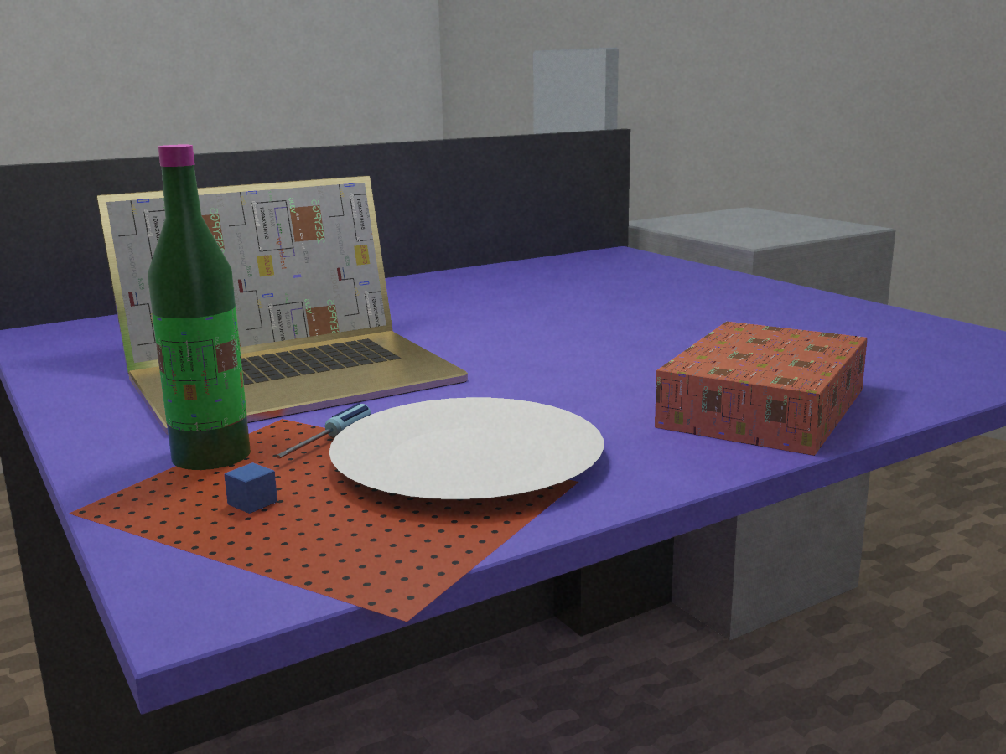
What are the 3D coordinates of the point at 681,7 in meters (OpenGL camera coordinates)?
(0.649, 1.338, -3.521)

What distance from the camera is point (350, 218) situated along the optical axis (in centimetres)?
134.2

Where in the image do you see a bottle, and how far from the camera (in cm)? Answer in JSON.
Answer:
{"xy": [195, 328], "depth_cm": 89.2}

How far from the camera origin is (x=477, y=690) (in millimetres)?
1958

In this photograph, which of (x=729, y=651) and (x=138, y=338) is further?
(x=729, y=651)

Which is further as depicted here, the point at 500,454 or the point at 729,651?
the point at 729,651

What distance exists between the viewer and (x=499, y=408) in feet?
3.428

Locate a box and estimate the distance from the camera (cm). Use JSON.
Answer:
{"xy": [762, 386], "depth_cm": 94.8}

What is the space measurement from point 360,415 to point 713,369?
37.1 cm

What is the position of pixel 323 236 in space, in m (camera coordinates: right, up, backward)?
(-0.245, 0.191, -1.324)

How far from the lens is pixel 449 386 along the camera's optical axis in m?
1.166

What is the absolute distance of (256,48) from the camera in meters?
3.533

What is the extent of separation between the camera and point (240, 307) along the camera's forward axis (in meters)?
1.272

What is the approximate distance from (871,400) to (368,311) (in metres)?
0.667

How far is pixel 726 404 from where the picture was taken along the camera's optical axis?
0.972 metres

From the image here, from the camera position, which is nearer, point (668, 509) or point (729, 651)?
point (668, 509)

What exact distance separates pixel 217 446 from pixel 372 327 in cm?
45.9

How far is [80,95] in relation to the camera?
10.027ft

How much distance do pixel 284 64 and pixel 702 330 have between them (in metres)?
2.738
